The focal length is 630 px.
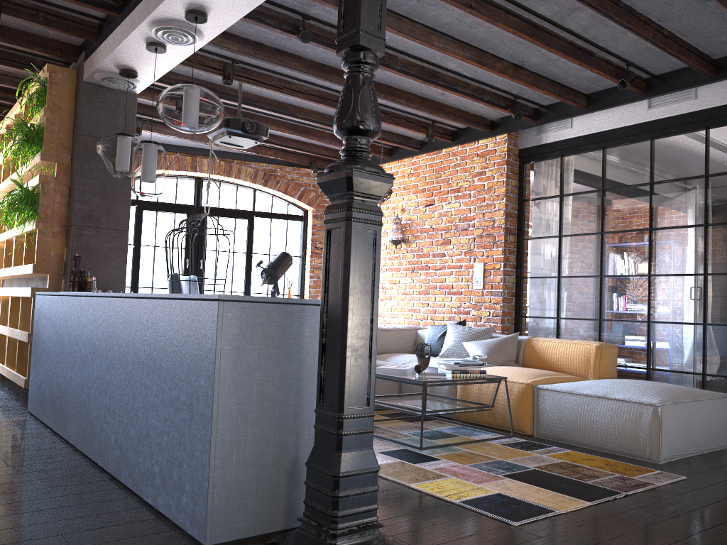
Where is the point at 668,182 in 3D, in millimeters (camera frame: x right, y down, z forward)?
(2426, -753, 5010)

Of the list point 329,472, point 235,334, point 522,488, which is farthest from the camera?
point 522,488

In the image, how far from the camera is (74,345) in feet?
11.5

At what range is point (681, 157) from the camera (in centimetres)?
494

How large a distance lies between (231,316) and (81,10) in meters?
3.16

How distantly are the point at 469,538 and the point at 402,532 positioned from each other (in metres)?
0.24

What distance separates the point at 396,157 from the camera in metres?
7.29

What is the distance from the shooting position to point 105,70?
442 cm

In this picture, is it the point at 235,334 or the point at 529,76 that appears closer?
the point at 235,334

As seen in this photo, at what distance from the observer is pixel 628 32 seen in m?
4.19

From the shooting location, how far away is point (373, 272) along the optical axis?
2102 millimetres

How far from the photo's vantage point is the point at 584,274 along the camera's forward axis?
554cm

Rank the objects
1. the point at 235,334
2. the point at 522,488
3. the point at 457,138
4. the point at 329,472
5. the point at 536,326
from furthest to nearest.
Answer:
1. the point at 457,138
2. the point at 536,326
3. the point at 522,488
4. the point at 235,334
5. the point at 329,472

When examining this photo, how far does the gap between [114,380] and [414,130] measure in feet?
13.7

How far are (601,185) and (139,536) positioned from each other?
466 centimetres

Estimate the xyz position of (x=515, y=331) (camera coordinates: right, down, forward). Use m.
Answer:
(1.46, 0.53, 6.08)

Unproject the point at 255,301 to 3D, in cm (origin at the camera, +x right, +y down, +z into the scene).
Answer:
(-38, 9, 220)

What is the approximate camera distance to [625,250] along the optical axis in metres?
5.25

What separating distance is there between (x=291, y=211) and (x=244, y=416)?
44.3 meters

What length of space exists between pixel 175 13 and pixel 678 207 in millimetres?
3903

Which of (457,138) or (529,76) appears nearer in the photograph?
(529,76)

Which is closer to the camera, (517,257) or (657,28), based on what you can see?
(657,28)

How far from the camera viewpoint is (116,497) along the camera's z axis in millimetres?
2584
